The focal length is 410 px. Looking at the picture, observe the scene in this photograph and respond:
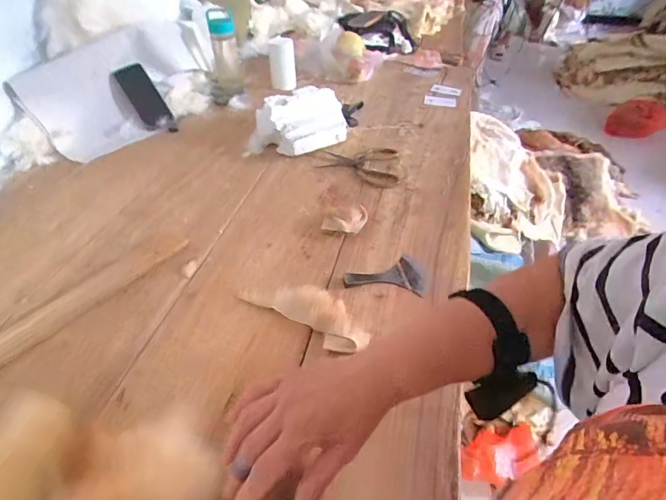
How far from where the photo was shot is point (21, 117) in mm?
842

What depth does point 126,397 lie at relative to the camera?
484 mm

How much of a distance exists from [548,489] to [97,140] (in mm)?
1032

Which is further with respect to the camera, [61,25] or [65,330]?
[61,25]

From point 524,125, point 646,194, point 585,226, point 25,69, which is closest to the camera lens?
point 25,69

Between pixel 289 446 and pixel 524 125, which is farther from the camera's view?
pixel 524 125

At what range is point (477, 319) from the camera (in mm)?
383

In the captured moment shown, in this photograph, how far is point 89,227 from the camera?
682 millimetres

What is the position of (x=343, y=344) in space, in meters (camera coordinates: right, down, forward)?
(0.014, 0.123, 0.533)

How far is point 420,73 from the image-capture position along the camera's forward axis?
4.060 ft

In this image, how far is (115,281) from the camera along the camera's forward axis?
62.2 centimetres

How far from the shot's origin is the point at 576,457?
0.234 metres

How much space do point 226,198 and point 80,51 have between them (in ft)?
1.740

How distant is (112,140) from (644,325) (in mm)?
1020

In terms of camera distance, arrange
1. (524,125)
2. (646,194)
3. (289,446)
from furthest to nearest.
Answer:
(524,125)
(646,194)
(289,446)

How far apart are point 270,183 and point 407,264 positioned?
1.030 feet

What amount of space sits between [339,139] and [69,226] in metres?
0.540

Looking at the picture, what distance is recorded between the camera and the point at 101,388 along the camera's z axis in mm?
493

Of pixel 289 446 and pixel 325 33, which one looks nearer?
pixel 289 446

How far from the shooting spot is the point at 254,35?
138.9 centimetres

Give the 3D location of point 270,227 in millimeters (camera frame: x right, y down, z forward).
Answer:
(-104, -38, 684)

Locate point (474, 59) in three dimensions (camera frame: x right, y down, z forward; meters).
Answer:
(0.693, -0.931, 1.999)

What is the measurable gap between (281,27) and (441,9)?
64.2cm
